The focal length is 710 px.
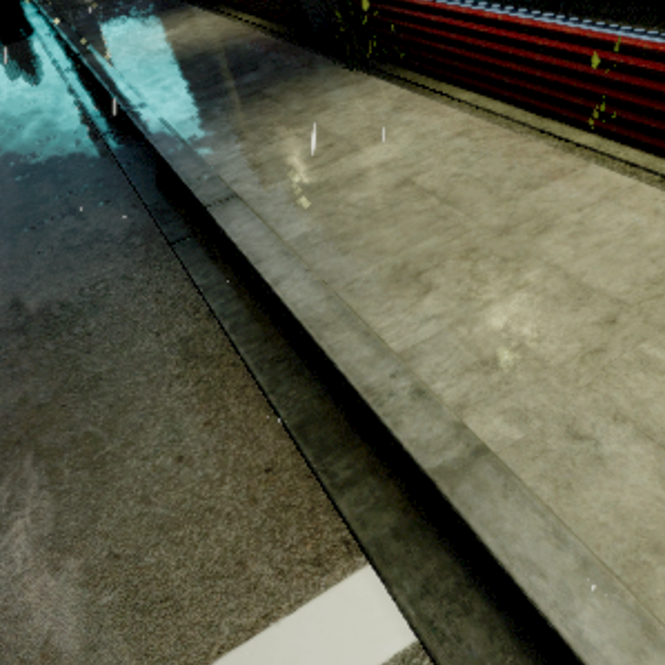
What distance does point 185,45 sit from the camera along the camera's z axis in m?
12.6

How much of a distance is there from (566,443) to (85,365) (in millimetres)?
3603

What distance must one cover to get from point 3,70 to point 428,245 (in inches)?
541

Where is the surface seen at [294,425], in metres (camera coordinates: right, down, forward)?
(-0.20, 0.52, 4.34)

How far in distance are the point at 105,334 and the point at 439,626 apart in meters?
3.67

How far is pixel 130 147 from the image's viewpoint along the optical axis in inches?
362

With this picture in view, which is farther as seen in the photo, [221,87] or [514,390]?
[221,87]

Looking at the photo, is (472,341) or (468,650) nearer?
(468,650)

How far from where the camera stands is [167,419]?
481 cm

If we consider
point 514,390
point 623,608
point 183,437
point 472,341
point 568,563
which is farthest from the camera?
point 183,437

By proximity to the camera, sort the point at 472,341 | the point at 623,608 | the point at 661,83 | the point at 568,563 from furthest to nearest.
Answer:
the point at 661,83 → the point at 472,341 → the point at 568,563 → the point at 623,608

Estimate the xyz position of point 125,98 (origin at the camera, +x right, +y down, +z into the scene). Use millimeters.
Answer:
(-2947, -3412, 10360)

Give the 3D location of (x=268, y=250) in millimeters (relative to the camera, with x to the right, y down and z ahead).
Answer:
(-488, -674, 5689)

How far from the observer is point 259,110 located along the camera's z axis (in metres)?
8.71

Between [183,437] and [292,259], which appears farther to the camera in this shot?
[292,259]

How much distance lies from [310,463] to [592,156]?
387 centimetres

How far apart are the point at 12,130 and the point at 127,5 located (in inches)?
329

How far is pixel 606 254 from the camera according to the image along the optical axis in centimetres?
458

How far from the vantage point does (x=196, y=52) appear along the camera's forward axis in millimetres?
12022

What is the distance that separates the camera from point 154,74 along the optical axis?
11.3 metres

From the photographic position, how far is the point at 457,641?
3071 mm

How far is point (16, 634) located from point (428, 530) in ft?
6.63

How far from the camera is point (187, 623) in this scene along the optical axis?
11.8ft
